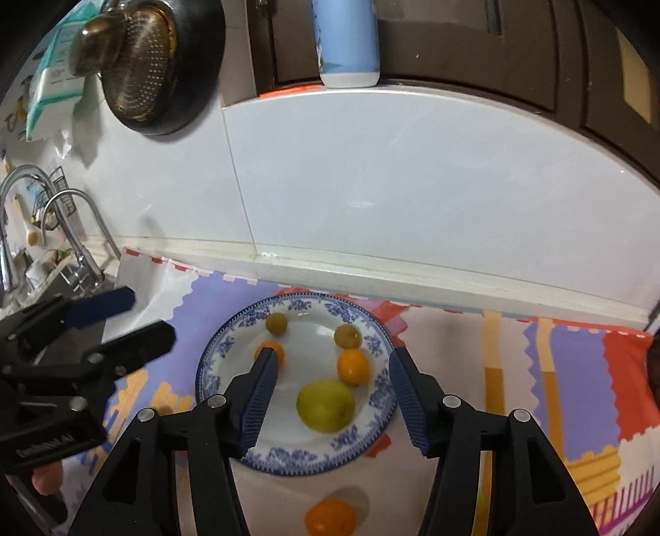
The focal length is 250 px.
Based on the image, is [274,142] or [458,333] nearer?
[274,142]

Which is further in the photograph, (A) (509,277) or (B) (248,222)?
(B) (248,222)

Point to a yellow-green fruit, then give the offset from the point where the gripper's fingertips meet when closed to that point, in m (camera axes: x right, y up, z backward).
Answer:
(326,405), offset (-0.007, -0.062, -0.060)

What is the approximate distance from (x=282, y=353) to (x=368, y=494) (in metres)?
0.170

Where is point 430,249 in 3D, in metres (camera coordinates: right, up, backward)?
(0.107, 0.038, -0.267)

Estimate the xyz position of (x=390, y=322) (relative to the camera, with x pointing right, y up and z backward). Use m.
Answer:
(0.066, -0.046, -0.293)

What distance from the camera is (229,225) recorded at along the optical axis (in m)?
0.324

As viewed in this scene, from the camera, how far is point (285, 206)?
280mm

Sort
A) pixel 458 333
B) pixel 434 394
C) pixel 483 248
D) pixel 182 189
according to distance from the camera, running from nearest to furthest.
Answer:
pixel 434 394 < pixel 483 248 < pixel 458 333 < pixel 182 189

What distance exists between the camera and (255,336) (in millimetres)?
291

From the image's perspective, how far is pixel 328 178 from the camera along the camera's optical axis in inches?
9.55

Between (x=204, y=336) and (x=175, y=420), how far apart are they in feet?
0.873

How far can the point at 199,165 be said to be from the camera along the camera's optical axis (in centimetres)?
26.5

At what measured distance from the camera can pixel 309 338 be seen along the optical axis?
0.287m

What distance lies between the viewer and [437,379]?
0.788ft

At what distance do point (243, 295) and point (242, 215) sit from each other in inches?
4.39

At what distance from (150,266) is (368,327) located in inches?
14.42

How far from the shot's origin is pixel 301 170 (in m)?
0.243
